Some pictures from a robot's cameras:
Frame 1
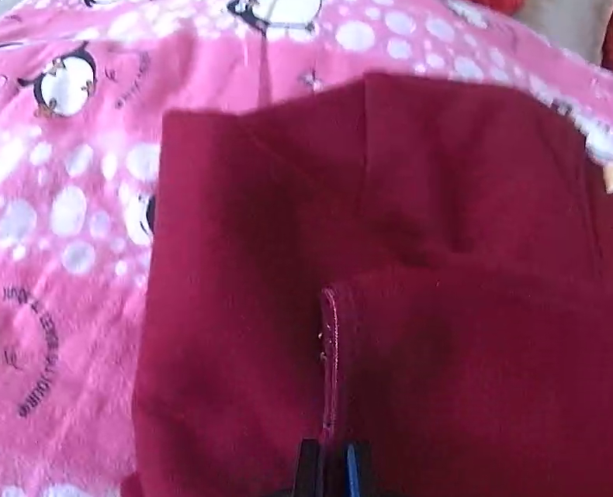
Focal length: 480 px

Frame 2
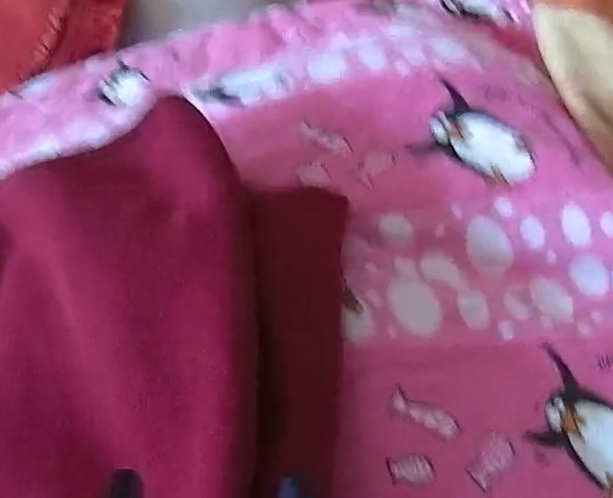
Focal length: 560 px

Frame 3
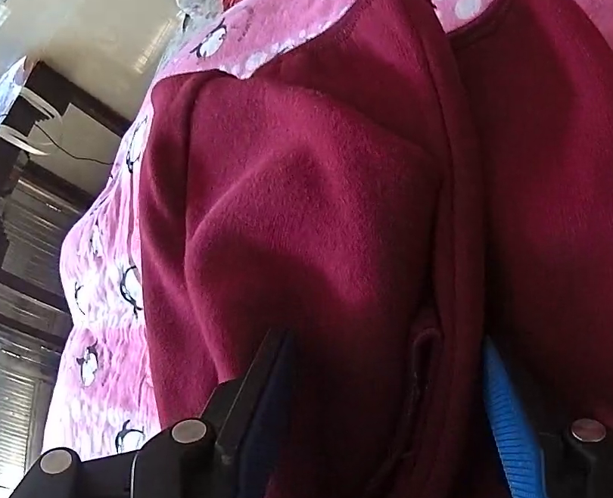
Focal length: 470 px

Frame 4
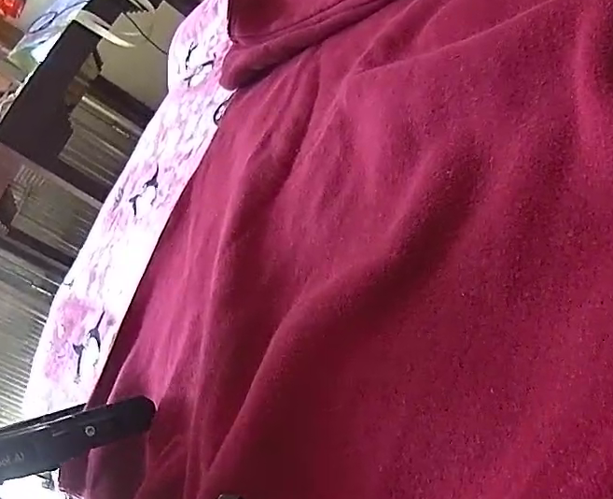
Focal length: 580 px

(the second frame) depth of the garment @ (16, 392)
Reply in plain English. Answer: 19.3 centimeters from the camera.
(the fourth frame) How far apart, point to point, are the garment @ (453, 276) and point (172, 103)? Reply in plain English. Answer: Close to 45.0 centimeters.
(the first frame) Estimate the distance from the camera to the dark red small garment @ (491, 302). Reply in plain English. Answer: Maybe 14.9 centimeters.
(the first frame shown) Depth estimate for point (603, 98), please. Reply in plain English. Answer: 29.1 centimeters from the camera.
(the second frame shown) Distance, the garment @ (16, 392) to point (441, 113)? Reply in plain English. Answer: It comes to 21.6 centimeters.
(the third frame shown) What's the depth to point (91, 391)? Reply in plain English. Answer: 40.8 centimeters or so.
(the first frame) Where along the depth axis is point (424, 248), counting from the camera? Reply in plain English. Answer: Roughly 16.4 centimeters from the viewpoint.
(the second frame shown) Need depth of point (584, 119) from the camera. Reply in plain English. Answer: Point (584, 119) sits about 24.0 centimeters away.
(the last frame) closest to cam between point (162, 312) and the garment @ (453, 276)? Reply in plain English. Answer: The garment @ (453, 276) is in front.
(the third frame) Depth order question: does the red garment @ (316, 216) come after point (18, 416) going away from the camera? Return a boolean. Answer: false
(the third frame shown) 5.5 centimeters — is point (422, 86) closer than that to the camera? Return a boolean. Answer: false
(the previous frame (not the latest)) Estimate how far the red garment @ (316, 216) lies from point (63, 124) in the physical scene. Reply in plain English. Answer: Around 194.7 centimeters.
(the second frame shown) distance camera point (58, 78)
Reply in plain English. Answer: Roughly 40.3 centimeters.
